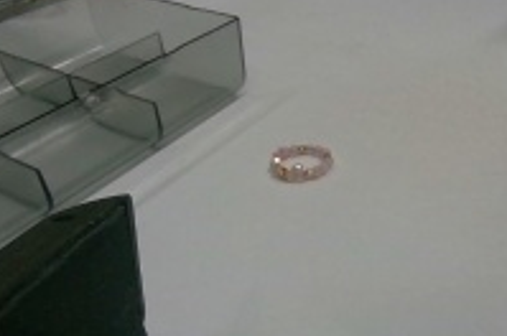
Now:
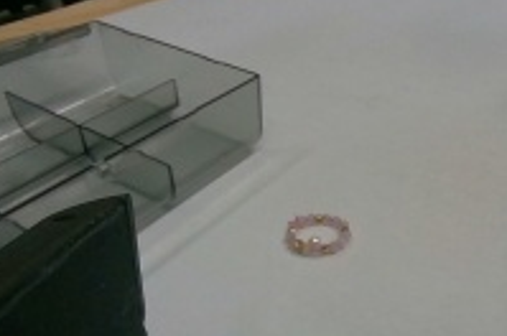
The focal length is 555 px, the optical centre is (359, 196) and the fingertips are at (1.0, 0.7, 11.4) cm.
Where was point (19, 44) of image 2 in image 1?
[6, 3]
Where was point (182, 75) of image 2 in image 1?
[165, 26]
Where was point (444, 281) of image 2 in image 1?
[425, 197]
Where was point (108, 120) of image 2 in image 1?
[96, 69]
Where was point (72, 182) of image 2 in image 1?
[62, 122]
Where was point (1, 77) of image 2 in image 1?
out of view
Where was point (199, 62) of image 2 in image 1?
[180, 10]
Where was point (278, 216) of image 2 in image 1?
[262, 150]
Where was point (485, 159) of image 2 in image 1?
[465, 92]
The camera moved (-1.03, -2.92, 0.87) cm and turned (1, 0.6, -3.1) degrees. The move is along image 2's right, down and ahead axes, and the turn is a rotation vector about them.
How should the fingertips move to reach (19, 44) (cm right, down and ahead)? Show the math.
In image 1: (6, 3)
Lens distortion: small
With the camera's turn undone = (6, 3) rotated by (-1, -0.6, 3.1) degrees = (11, -6)
Disparity in y = -6 - 44 = -50 px
Pixels from centre = -6 - 196 = -202 px
Depth = (focal length · move down - pixels from centre · move ahead) / disparity = (555 · (-2.92) - (-202) · 0.87) / (-50) = (-1620.6 - (-175.74)) / (-50) = -1444.86 / (-50) = 28.9 cm
Right of the camera ≈ -18.0 cm
Down from the camera ≈ -8.0 cm
From the fingertips = (right, down, depth) - fingertips = (-18.0, -8.0, 28.9) - (1.0, 0.7, 11.4) = (-19.0, -8.7, 17.5) cm
If I closed now, would that point be between the fingertips? no
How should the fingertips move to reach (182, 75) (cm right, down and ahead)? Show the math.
In image 1: (165, 26)
Lens distortion: small
With the camera's turn undone = (165, 26) rotated by (-1, -0.6, 3.1) degrees = (169, 26)
Disparity in y = 26 - 75 = -49 px
Pixels from centre = 26 - 196 = -170 px
Depth = (focal length · move down - pixels from centre · move ahead) / disparity = (555 · (-2.92) - (-170) · 0.87) / (-49) = (-1620.6 - (-147.9)) / (-49) = -1472.7 / (-49) = 30.1 cm
Right of the camera = (x - centre x) · depth / focal length = (182 - 359) · 30.1 / 555 = -9.6 cm
Down from the camera = (y - centre y) · depth / focal length = (75 - 196) · 30.1 / 555 = -6.6 cm
From the fingertips = (right, down, depth) - fingertips = (-9.6, -6.6, 30.1) - (1.0, 0.7, 11.4) = (-10.6, -7.3, 18.7) cm
If I closed now, would that point be between the fingertips? no
